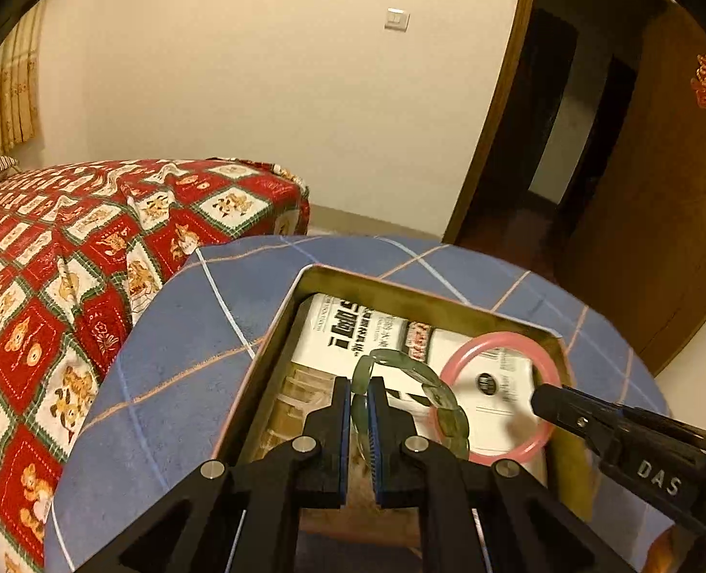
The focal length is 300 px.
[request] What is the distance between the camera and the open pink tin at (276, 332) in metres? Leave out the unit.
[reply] 0.165
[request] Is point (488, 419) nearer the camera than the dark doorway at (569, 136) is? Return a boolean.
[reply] True
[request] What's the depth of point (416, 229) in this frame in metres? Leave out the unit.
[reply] 1.407
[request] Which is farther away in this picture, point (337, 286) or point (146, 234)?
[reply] point (146, 234)
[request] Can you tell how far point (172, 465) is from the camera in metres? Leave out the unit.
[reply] 0.118
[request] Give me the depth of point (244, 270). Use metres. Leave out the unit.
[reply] 0.234
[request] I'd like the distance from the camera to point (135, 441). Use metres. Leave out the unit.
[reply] 0.119
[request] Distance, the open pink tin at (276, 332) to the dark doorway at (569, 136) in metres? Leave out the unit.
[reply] 3.292
